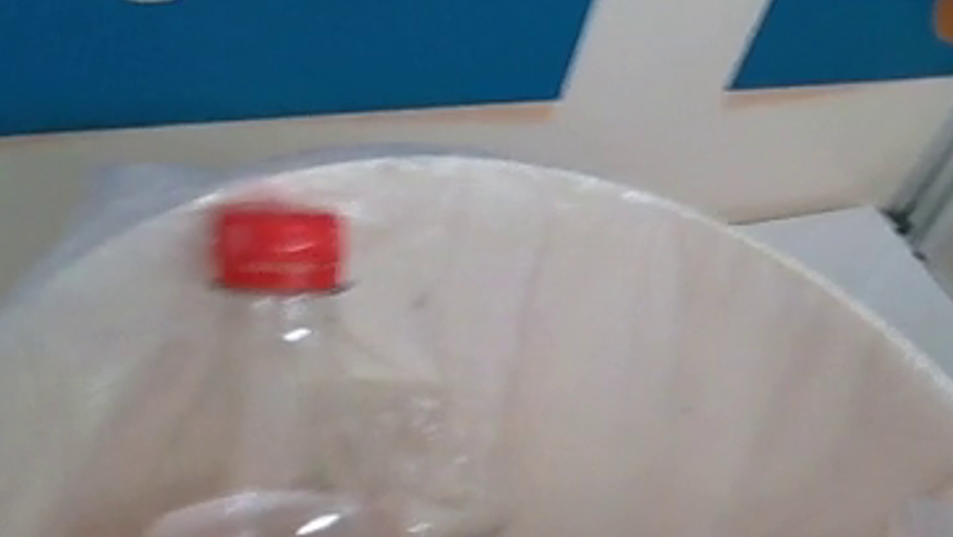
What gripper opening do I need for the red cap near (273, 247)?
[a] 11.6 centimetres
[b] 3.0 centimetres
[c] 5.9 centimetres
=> b
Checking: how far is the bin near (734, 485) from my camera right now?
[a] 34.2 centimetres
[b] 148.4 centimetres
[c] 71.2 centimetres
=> a
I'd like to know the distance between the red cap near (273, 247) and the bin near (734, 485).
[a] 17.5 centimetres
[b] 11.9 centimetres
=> a
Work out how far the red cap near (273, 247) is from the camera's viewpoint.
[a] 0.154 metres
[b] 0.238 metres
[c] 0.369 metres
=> b
